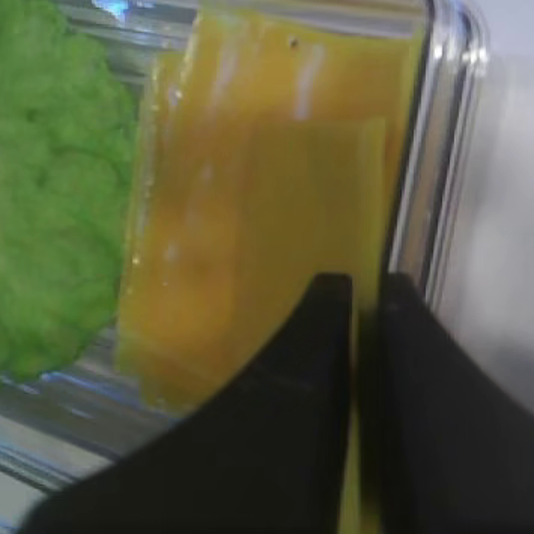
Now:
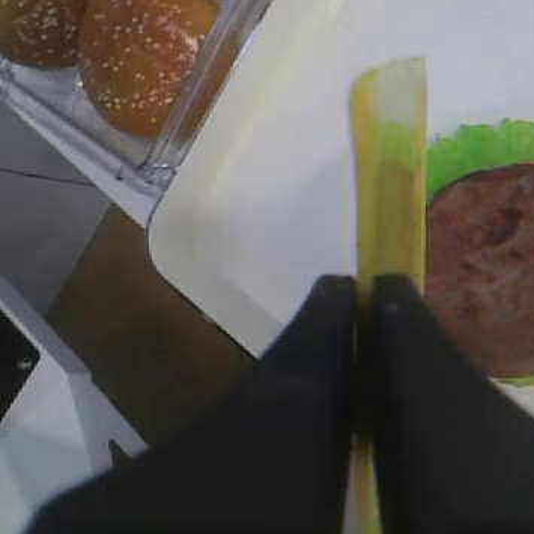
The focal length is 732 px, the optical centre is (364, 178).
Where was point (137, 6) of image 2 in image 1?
out of view
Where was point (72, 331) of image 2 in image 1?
out of view
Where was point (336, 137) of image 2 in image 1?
out of view
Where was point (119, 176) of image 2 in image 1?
out of view
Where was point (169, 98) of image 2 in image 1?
out of view
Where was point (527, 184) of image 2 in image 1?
out of view
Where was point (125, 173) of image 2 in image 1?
out of view
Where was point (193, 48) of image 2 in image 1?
out of view
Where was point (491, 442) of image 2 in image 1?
on the gripper
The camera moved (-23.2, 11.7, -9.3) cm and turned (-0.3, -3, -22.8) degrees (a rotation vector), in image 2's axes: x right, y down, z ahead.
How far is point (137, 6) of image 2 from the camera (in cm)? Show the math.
Same point in image 1: out of view, so can't triangulate
Estimated depth ~ 40.7 cm
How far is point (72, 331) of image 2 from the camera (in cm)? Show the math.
Same point in image 1: out of view, so can't triangulate
Estimated depth ~ 162.5 cm
